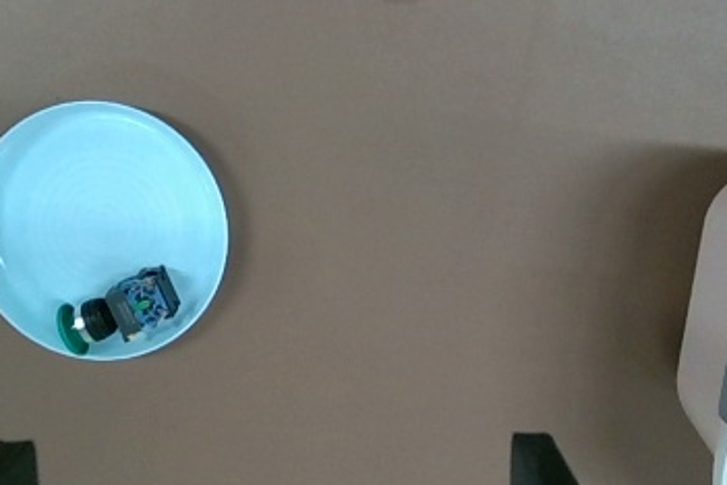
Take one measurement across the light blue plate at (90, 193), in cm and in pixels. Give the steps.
True size ≈ 18.1 cm
Opposite edges: (97, 102), (97, 359)
Apparent size = 359 − 102 = 257 px
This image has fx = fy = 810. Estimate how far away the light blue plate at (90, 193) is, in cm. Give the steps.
Depth = focal length × true size ÷ apparent size = 810 × 18.1 ÷ 257 = 57.0 cm
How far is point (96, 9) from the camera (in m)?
0.557
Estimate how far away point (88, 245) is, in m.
0.576
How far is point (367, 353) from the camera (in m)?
0.582
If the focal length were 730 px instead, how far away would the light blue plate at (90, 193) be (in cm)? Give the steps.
Depth = focal length × true size ÷ apparent size = 730 × 18.1 ÷ 257 = 51.4 cm
